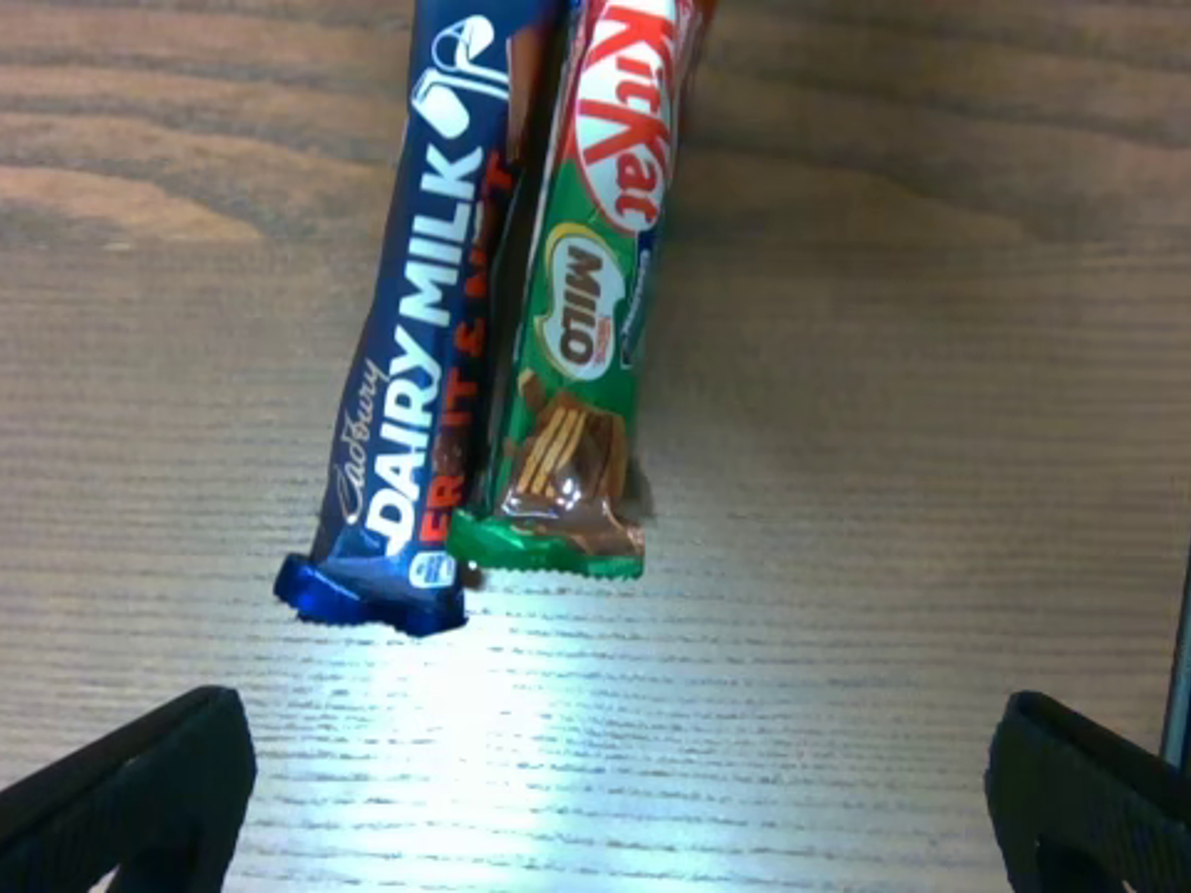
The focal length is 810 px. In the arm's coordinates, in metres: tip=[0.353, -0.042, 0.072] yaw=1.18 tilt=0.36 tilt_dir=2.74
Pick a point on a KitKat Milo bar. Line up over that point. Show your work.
KitKat Milo bar: at (547, 522)
Going straight down, the gripper lands at: (604, 590)
Gap right in the picture ≈ -0.010 m
Gap up in the picture ≈ 0.014 m
Picture right, in the arm's axes = (cos(yaw), sin(yaw)) = (cos(1.18), sin(1.18)) = (0.381, 0.925)
Picture up, in the arm's axes = (-sin(yaw), cos(yaw)) = (-0.925, 0.381)
Move = gap right · picture right + gap up · picture up = -0.010 · (0.381, 0.925) + 0.014 · (-0.925, 0.381) = (-0.017, -0.004) m
New position = tip + move = (0.353, -0.042) + (-0.017, -0.004) = (0.336, -0.046) m
Distance to move = √((-0.017)² + (-0.004)²) = 0.017 m
Lined up already (within 0.02 m)? 0.017 < 0.02, so yes
